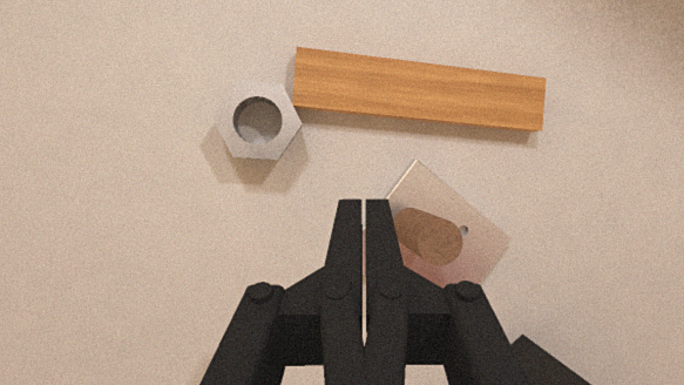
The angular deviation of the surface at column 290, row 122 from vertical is 90°.
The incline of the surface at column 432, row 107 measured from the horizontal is 0°.
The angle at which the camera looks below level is 82°.
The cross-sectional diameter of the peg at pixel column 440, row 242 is 0.021 meters.
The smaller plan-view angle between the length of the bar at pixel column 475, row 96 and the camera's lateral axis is 4°.
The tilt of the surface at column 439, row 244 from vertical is 90°.
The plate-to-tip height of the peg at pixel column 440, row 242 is 0.049 meters.
